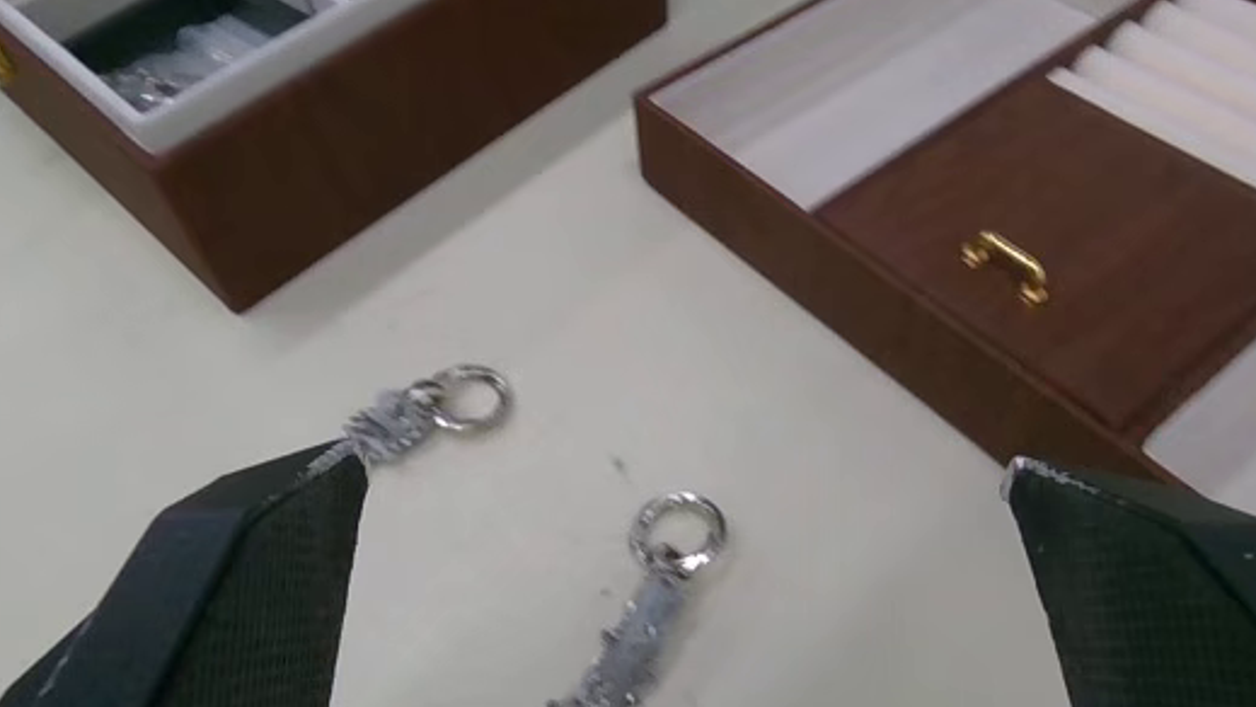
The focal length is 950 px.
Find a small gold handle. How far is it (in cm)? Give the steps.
Position in the image: (988, 248)
Edge pixels: (971, 242), (1049, 291)
Apparent span = √((1049 − 971)² + (291 − 242)²) = 92 px
Real span ≈ 2.0 cm
Distance from the camera = focal length × real span / apparent span = 950 × 2.0 / 92 = 20.7 cm
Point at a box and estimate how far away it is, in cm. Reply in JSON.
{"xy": [1046, 158], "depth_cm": 22.3}
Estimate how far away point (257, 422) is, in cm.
23.3
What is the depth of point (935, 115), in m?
0.276
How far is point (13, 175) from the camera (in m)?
0.302
